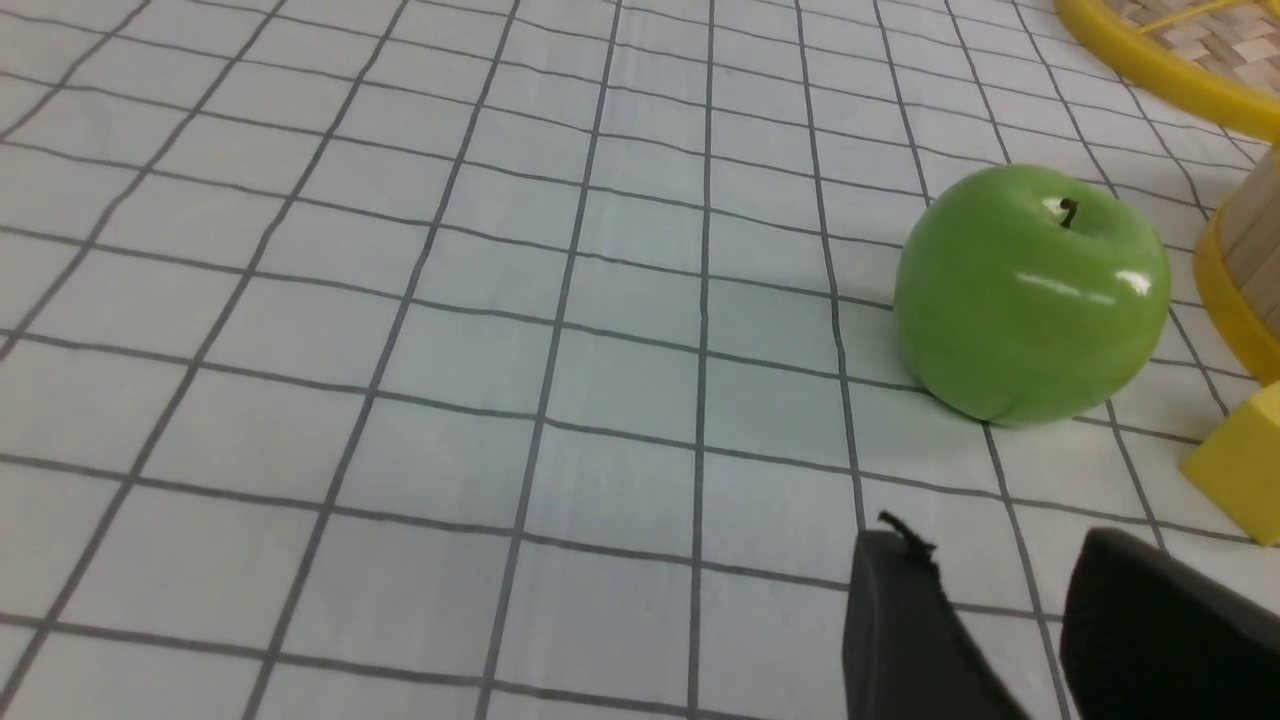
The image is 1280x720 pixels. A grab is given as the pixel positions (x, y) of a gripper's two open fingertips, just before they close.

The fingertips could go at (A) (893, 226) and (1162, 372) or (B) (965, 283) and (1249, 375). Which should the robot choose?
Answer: A

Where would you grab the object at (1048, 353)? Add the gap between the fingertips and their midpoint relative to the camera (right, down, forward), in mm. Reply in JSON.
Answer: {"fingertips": [[890, 230], [1164, 369]], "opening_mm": 90, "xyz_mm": [116, -23, 280]}

